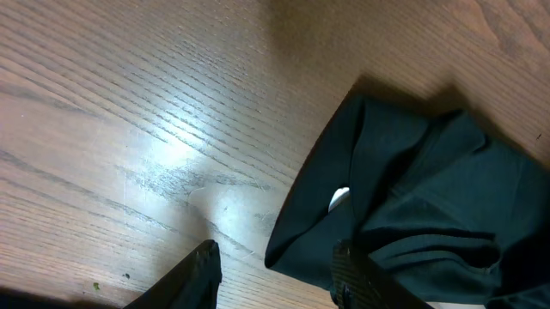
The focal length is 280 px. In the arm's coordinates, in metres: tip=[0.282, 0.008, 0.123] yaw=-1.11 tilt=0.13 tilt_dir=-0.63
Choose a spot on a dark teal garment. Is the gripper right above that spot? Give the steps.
Dark teal garment: pixel (443, 215)
Where the gripper would land: (256, 131)
Gap right in the image ≈ 0.158 m
Gap up in the image ≈ -0.068 m
Image right, in the arm's axes = (cos(yaw), sin(yaw)) = (cos(-1.11), sin(-1.11)) = (0.445, -0.896)
Image up, in the arm's axes = (-sin(yaw), cos(yaw)) = (0.896, 0.445)
Move = gap right × image right + gap up × image up = 0.158 × (0.445, -0.896) + (-0.068) × (0.896, 0.445) = (0.009, -0.172) m
Goal = tip + move = (0.282, 0.008) + (0.009, -0.172) = (0.291, -0.164) m
Length of the move = √(0.009² + (-0.172)²) = 0.172 m
Lined up (within 0.02 m)? 0.172 ≥ 0.02, so no
